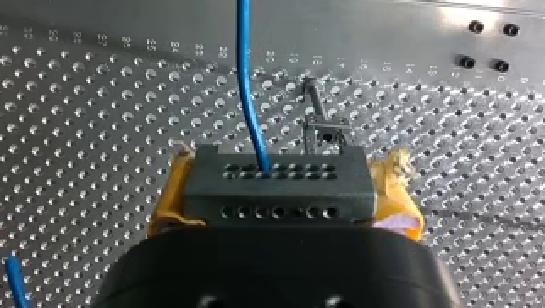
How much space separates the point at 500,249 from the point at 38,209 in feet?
1.473

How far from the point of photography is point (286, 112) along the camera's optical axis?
0.449m

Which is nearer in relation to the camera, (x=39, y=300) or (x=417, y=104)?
(x=417, y=104)

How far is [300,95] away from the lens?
442mm

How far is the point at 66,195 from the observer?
47.7 cm

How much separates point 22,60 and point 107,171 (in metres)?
0.118

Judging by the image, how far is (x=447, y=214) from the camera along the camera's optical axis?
0.488 meters

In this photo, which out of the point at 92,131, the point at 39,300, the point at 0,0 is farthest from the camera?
the point at 39,300

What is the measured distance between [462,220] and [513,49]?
16.7 cm

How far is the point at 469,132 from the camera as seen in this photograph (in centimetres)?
45.5

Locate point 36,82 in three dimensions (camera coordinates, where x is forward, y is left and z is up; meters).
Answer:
(0.435, 0.201, 0.061)

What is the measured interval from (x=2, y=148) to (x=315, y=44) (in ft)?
0.961

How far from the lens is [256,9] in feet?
1.353

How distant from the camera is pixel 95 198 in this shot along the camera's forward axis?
0.479 m

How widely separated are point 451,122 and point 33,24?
36.5 centimetres

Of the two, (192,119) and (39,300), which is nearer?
(192,119)

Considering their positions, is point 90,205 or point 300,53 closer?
point 300,53

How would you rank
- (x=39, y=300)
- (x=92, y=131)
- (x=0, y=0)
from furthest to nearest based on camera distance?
1. (x=39, y=300)
2. (x=92, y=131)
3. (x=0, y=0)

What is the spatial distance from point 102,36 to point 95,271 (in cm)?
23.5

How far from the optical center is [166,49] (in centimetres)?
42.4

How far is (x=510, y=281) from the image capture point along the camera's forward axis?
0.520m

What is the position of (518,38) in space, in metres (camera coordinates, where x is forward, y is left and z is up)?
(0.422, -0.206, 0.097)

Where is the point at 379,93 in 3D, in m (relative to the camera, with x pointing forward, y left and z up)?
(0.445, -0.095, 0.053)
